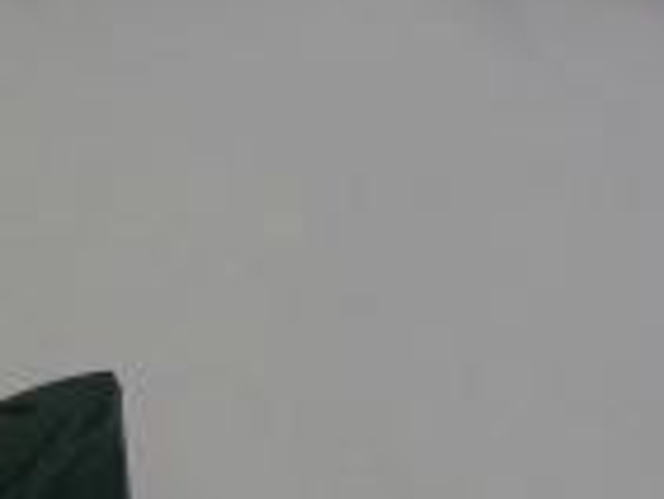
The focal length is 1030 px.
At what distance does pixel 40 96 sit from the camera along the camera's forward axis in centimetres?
26.7

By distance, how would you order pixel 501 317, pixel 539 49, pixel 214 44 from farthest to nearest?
1. pixel 539 49
2. pixel 214 44
3. pixel 501 317

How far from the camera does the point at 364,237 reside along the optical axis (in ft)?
0.843

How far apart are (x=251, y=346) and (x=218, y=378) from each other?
0.013m

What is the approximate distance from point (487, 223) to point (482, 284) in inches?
1.11

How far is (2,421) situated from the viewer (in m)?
0.087

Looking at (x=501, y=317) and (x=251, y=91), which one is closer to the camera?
(x=501, y=317)

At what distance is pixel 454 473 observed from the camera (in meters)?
0.201

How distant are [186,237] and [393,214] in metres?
0.058

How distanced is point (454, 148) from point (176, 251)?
0.346ft

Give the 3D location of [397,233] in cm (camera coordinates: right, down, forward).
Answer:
(1.7, -0.4, 26.2)

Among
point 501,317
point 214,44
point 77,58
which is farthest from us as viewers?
point 214,44

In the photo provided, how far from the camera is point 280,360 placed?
214 mm

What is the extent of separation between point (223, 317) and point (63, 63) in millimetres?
100

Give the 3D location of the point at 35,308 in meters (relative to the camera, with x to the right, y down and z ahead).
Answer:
(-0.058, 0.012, 0.208)

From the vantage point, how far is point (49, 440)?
8.2cm

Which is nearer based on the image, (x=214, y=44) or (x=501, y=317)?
(x=501, y=317)

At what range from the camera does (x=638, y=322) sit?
0.260 metres

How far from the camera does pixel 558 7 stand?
42.3 centimetres

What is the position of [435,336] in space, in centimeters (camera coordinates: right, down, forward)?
(2.4, 2.0, 23.3)

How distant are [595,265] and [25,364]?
152 mm

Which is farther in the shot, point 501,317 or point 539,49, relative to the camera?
point 539,49

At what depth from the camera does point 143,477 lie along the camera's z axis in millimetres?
181
